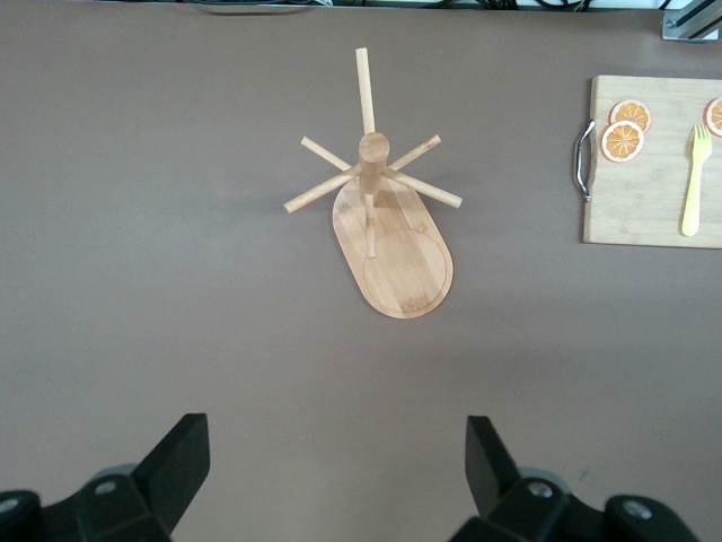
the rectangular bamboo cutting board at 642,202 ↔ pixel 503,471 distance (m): 0.645
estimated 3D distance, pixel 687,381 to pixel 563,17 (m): 0.568
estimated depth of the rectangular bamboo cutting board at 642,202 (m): 0.625
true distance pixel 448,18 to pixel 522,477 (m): 0.667
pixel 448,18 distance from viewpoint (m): 0.625
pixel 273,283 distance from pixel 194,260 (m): 0.119
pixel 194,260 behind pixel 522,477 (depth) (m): 0.514
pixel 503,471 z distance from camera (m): 0.115
